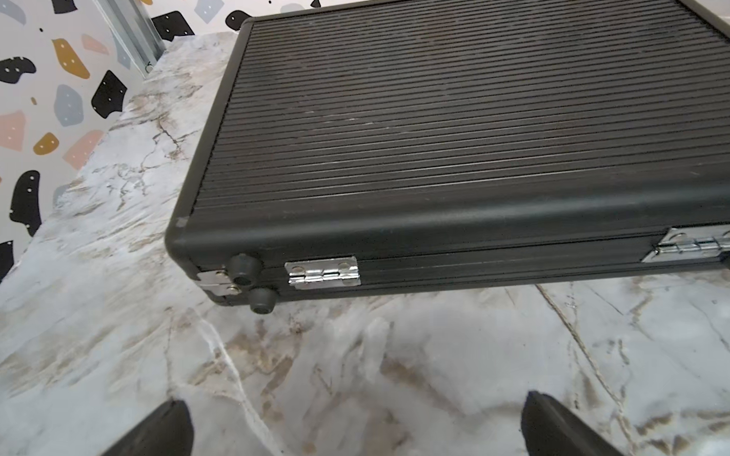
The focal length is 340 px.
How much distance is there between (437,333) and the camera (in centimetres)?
17.3

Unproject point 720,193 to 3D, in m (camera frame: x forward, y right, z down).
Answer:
(0.129, 0.130, -0.012)

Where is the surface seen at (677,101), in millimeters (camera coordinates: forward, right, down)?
(156, 140, -53)

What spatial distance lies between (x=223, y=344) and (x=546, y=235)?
16.2cm

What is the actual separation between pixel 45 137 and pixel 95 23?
14.0cm

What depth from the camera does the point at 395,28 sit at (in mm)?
227

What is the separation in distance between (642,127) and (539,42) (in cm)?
7.9

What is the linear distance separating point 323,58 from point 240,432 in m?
0.20

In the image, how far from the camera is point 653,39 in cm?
18.5

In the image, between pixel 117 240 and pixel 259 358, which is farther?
pixel 117 240

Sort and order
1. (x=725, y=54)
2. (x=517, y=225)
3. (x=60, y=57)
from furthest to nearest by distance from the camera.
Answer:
(x=60, y=57) → (x=725, y=54) → (x=517, y=225)

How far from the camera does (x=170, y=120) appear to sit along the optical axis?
31.3 centimetres

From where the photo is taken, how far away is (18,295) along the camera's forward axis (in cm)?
21.7

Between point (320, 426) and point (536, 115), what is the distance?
0.17m

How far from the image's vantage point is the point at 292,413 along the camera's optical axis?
159 mm

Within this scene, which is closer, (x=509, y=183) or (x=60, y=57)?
(x=509, y=183)

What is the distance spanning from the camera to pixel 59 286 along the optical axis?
217mm

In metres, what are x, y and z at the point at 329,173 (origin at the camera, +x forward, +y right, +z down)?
(0.156, -0.016, -0.023)

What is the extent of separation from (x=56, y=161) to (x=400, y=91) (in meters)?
0.34

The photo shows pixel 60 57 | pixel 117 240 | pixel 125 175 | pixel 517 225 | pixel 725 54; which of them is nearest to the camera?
pixel 517 225

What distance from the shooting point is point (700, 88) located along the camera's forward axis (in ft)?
0.52

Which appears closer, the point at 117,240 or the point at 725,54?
the point at 725,54

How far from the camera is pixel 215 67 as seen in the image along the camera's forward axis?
356 millimetres
